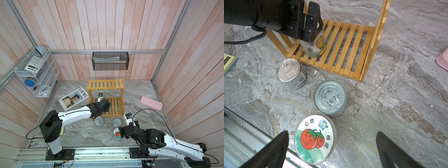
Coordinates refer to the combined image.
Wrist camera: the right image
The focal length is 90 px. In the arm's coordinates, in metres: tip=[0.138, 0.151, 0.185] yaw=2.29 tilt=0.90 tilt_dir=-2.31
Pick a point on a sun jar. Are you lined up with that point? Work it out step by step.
Sun jar: pixel (315, 46)
Going straight down, the gripper lands at: (341, 131)
Error right in the image ≈ -0.071 m
Error up in the image ≈ 0.220 m
Image right, in the arm's axes = (cos(yaw), sin(yaw)) = (cos(2.29), sin(2.29)) = (-0.659, 0.752)
Image up, in the arm's axes = (-sin(yaw), cos(yaw)) = (-0.752, -0.659)
Move = error right × image right + error up × image up = -0.071 × (-0.659, 0.752) + 0.220 × (-0.752, -0.659) = (-0.119, -0.198) m
Target = tip + move = (0.138, 0.151) + (-0.119, -0.198) = (0.019, -0.047) m
Distance to move = √((-0.119)² + (-0.198)²) = 0.231 m
Lined up (within 0.02 m)? 0.231 ≥ 0.02, so no
